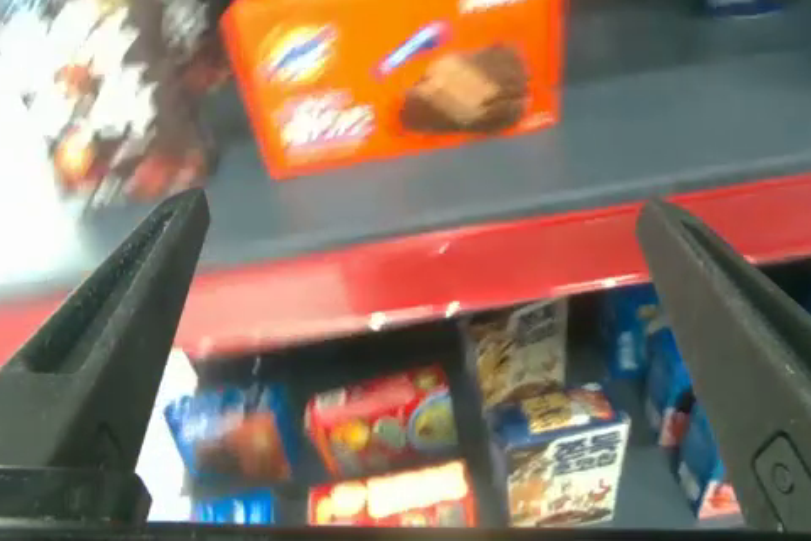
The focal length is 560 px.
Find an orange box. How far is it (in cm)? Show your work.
Position in the image: (399, 61)
Endpoints: (240, 88), (562, 29)
Span in pixels = √((562 - 240)² + (88 - 29)²) = 327 px
Physical span ≈ 18.2 cm
Depth = focal length × physical span / span in pixels = 560 × 18.2 / 327 = 31.2 cm
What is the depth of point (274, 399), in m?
0.627
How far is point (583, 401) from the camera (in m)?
0.487
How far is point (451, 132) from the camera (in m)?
0.340
